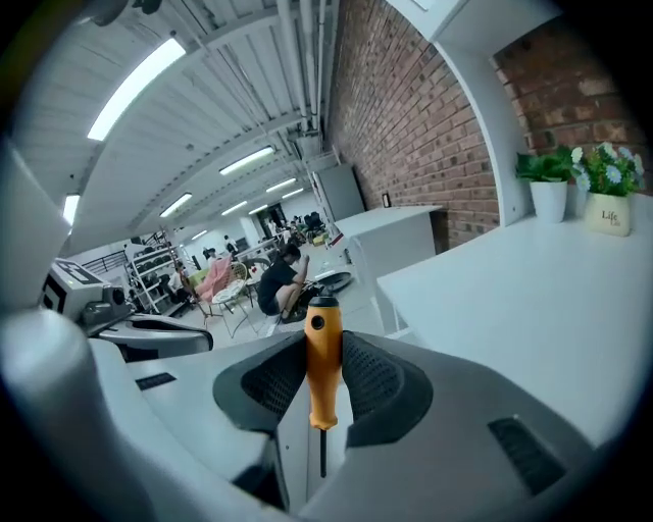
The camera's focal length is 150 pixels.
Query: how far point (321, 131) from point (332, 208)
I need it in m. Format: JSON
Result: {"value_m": 2.09}
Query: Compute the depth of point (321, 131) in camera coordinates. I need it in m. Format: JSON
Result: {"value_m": 2.75}
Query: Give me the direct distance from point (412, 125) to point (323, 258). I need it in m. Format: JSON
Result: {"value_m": 2.68}
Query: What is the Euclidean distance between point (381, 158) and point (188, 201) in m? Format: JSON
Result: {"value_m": 5.03}
